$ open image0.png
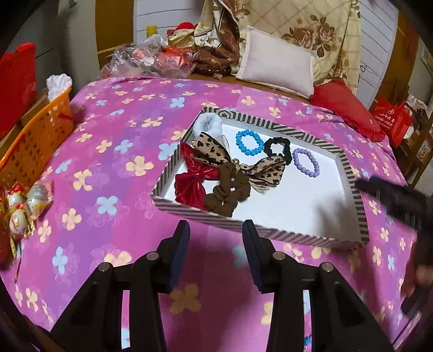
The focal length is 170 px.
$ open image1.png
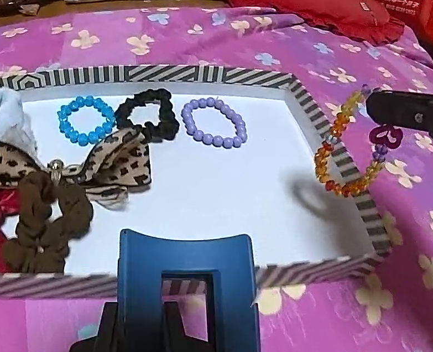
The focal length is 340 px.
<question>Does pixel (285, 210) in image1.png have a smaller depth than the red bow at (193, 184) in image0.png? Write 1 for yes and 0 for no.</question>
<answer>0</answer>
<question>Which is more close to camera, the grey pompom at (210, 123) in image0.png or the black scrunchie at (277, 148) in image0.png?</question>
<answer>the grey pompom</answer>
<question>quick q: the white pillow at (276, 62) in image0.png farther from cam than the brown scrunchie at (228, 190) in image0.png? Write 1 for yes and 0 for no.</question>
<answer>1</answer>
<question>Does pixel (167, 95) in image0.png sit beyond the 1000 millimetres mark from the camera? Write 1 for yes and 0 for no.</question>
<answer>0</answer>
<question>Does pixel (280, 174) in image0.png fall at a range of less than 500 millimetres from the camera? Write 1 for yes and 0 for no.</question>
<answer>1</answer>
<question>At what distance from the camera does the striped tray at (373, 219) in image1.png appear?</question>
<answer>244 millimetres</answer>
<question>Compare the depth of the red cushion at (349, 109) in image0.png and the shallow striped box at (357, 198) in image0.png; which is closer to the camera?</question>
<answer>the shallow striped box</answer>
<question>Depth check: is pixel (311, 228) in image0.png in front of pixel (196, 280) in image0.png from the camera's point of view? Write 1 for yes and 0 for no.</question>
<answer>0</answer>
